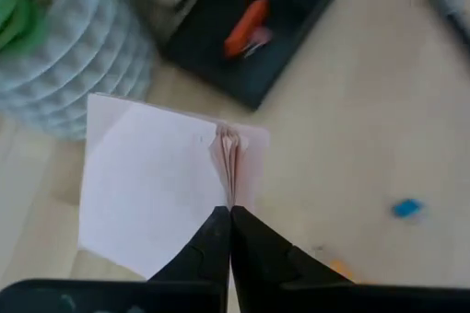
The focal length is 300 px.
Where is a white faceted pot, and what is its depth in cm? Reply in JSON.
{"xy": [94, 56], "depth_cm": 18.7}
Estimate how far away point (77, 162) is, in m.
0.255
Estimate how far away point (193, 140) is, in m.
0.109
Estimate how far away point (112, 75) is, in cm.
21.1
